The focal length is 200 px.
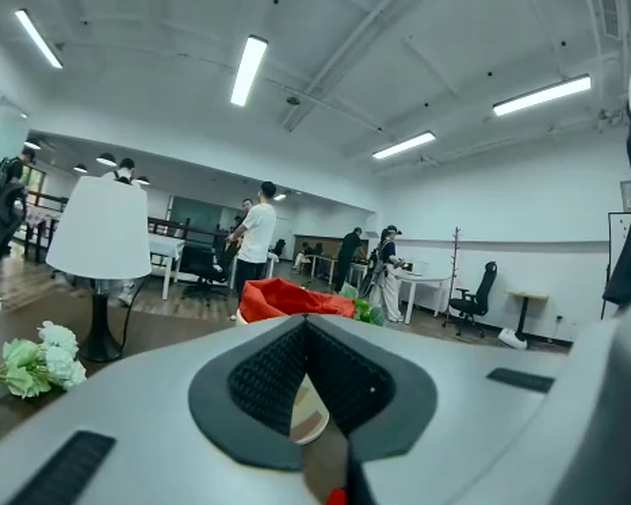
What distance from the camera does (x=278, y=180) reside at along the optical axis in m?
3.890

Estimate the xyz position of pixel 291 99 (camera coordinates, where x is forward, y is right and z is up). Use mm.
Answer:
(2136, -283, 1943)

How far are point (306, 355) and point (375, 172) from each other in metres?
5.436

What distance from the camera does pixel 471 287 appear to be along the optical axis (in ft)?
10.699

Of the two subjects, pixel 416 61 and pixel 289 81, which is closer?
pixel 416 61

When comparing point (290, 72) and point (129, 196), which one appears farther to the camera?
point (290, 72)

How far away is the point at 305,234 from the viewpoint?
590.0 centimetres

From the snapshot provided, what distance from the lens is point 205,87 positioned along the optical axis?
8.477ft

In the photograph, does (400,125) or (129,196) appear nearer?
(129,196)

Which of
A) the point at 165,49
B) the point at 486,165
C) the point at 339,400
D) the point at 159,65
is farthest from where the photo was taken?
the point at 486,165

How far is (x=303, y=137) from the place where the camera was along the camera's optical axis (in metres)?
3.916

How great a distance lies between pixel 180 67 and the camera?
6.834 feet

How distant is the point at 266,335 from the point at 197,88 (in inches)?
174.57

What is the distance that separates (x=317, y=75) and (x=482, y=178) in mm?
3410

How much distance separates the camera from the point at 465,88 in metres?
2.010

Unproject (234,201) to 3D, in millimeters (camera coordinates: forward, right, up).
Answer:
(4786, -2038, 1264)

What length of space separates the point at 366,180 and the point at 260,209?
349.5 cm

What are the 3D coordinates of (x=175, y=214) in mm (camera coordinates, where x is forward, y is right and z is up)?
(4290, -3429, 826)

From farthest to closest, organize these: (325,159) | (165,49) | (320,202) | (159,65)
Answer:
(320,202), (325,159), (159,65), (165,49)

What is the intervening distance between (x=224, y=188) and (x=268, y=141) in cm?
179.0

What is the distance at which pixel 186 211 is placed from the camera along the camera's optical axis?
14.380 ft

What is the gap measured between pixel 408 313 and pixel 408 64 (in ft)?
12.185

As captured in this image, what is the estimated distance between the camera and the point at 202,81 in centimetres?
246.3
